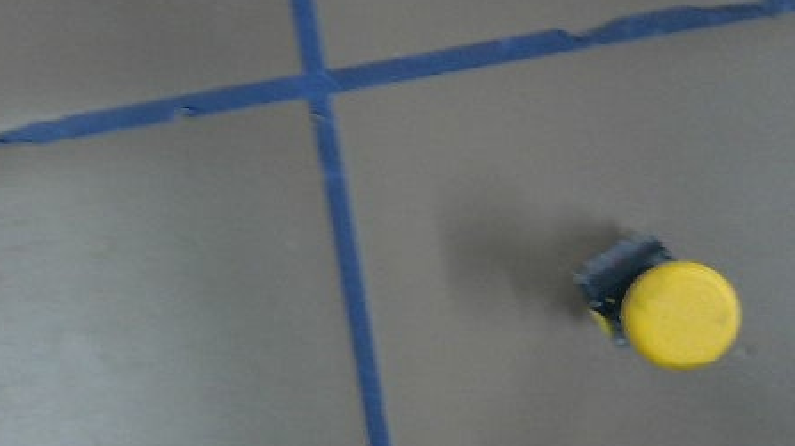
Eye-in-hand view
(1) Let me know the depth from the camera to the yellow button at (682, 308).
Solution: 0.288 metres
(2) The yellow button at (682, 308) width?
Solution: 0.039 metres
